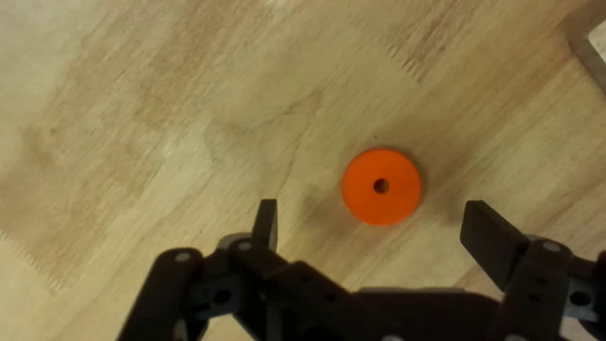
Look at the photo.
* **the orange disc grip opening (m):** 0.036
